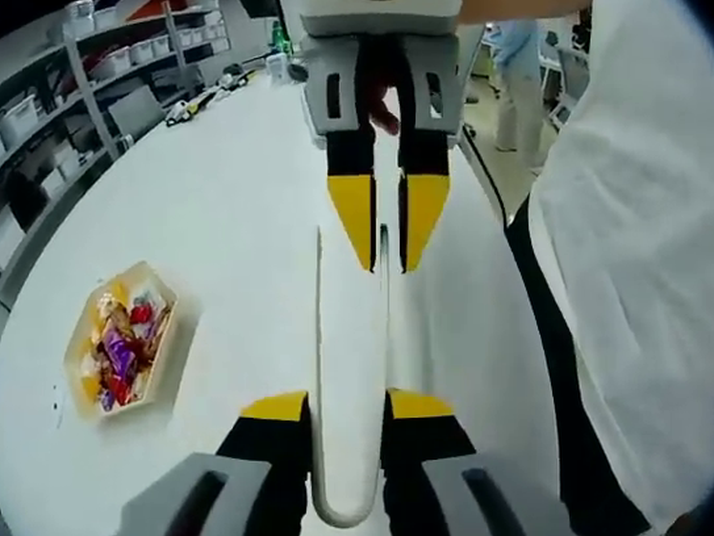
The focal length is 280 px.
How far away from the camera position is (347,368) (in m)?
0.219

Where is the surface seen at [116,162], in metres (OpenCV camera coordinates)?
(-0.978, -0.441, 0.752)

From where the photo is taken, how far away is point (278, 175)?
421 mm

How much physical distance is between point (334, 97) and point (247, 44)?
4894 millimetres

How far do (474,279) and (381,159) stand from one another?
256 mm

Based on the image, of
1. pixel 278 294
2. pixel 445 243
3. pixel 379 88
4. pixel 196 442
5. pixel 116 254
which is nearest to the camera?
pixel 379 88

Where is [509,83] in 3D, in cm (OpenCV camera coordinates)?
(108.4, -128.3, 140.2)

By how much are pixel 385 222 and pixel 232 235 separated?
0.199m

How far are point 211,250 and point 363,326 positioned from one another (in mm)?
225

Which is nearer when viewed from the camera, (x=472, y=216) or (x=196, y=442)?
(x=196, y=442)

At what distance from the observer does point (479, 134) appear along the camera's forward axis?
7.042ft

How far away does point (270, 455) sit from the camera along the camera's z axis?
6.0 cm

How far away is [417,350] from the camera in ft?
0.734

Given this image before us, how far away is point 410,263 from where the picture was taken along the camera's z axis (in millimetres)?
132

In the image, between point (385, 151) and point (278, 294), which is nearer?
point (278, 294)

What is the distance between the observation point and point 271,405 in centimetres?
8.8

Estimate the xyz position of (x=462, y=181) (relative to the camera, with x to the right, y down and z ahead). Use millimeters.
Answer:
(153, -124, 370)

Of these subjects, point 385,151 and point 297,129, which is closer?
point 385,151

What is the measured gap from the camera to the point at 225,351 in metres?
0.234

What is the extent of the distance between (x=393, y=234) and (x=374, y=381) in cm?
16.7

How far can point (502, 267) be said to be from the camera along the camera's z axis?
0.883 ft

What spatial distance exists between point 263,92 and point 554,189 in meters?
1.074

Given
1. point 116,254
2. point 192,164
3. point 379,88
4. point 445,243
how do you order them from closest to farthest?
point 379,88 < point 445,243 < point 116,254 < point 192,164
